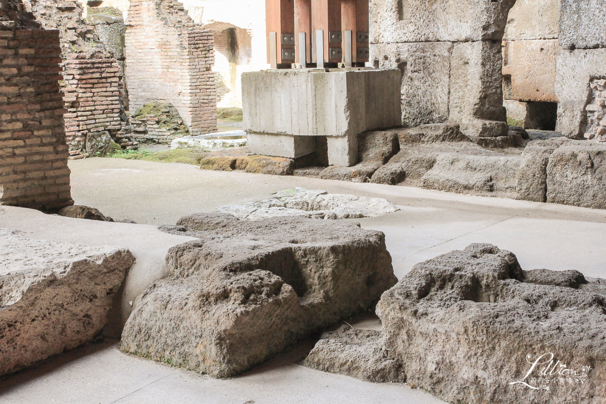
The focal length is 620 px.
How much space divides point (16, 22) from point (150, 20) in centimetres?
819

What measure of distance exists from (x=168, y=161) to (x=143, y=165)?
643mm

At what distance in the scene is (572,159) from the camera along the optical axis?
5.70m

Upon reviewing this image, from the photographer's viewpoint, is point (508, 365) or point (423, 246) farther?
point (423, 246)

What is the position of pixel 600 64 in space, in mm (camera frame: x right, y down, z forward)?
(2917, -1348, 6070)

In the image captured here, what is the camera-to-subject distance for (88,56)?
986 centimetres

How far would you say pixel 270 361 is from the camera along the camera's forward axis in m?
2.89

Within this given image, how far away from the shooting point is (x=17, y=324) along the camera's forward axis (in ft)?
9.57

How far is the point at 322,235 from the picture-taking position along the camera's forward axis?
348cm

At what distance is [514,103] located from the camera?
10836mm

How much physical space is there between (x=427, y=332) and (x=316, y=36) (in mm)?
5804

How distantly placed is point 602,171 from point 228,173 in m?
4.29

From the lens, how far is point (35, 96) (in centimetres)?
506

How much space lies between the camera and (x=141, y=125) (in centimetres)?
1260

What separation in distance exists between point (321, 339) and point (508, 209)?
336 centimetres

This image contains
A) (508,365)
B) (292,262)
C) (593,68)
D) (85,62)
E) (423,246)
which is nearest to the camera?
(508,365)

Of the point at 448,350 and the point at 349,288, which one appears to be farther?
the point at 349,288

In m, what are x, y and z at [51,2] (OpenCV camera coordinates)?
(-4.24, -3.37, 10.47)

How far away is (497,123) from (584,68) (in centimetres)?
158

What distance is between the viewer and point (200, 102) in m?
12.9

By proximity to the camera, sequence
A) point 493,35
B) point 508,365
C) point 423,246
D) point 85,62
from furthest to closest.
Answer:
point 85,62, point 493,35, point 423,246, point 508,365

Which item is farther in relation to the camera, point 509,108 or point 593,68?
point 509,108

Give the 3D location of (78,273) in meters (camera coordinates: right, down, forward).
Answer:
(-1.15, 0.37, 3.17)
